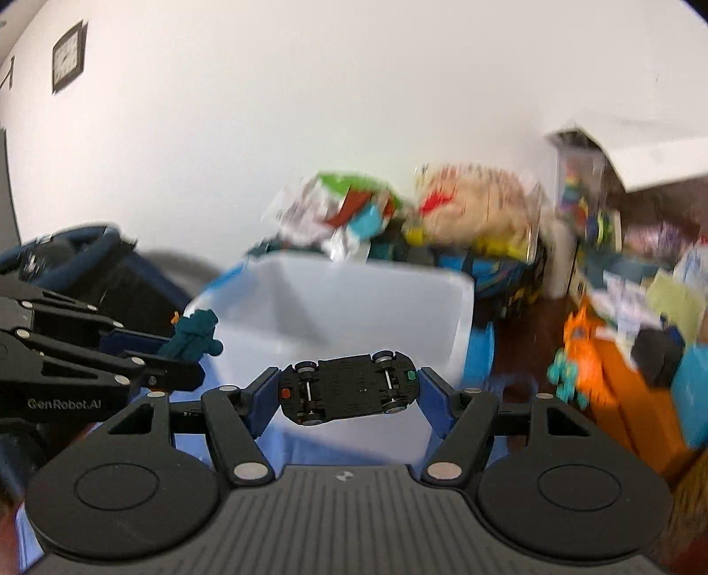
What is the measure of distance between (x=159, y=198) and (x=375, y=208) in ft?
2.472

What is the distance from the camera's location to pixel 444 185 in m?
0.508

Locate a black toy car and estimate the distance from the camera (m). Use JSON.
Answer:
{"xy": [349, 389], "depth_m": 0.131}

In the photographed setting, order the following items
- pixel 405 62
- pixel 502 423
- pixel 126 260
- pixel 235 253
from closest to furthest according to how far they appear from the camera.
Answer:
1. pixel 502 423
2. pixel 405 62
3. pixel 126 260
4. pixel 235 253

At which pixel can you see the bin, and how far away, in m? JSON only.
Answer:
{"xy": [354, 301], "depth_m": 0.412}

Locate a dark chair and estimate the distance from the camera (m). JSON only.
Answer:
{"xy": [89, 274], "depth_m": 0.496}

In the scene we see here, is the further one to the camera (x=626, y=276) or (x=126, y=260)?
(x=126, y=260)

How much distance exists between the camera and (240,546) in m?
0.037

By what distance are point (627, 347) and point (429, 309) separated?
0.246m

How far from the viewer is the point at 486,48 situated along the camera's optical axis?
500 millimetres

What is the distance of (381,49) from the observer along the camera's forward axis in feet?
1.860

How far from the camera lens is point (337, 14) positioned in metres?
0.544

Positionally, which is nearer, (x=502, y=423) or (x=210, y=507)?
(x=210, y=507)

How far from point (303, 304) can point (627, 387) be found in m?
0.415

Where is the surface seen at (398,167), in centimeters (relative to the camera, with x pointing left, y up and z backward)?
(-10.6, 28.7, -68.8)

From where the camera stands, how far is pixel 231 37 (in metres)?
0.618

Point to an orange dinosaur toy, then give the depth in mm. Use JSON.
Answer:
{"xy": [575, 349], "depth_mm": 337}

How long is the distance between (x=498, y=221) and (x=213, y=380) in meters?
0.490

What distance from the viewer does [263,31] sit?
598 mm

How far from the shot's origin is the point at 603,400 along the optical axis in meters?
0.263

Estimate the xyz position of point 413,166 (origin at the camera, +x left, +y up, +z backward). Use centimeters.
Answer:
(-13.8, 28.7, -67.7)
